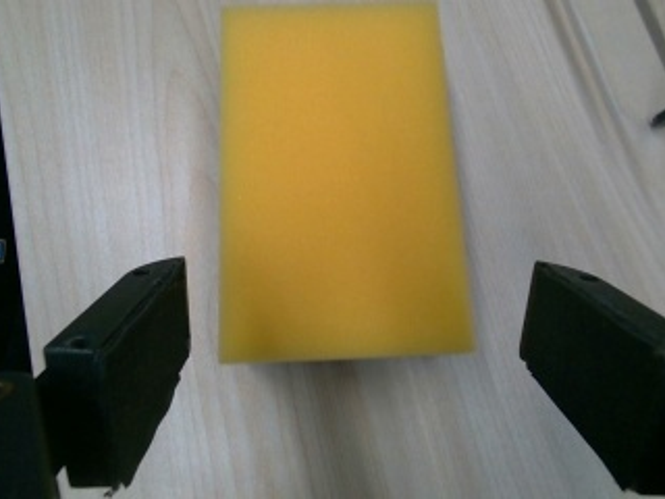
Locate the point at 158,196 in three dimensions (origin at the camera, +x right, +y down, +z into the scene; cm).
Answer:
(-6.4, -1.9, 16.3)

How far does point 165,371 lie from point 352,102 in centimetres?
9.3

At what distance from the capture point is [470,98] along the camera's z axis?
0.175m

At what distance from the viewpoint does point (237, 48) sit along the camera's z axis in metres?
0.138

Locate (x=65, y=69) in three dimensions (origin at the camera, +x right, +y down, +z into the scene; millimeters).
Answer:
(-105, -71, 171)

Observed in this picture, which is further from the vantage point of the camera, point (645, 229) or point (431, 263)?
point (645, 229)

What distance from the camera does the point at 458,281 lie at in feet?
0.414

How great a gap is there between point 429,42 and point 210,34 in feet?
0.289

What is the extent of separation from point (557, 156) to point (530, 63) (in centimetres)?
3.9

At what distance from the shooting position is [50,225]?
159mm

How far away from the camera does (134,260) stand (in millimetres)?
158

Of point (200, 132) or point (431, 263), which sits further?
point (200, 132)

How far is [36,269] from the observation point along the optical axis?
15.5cm

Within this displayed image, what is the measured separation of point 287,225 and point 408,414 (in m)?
0.076

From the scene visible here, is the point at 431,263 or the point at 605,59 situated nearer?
the point at 431,263

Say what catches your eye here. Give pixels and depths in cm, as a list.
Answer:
- sponge [343,175]: 13.1 cm

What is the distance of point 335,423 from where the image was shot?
150 millimetres

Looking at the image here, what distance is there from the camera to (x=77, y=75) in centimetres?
17.1
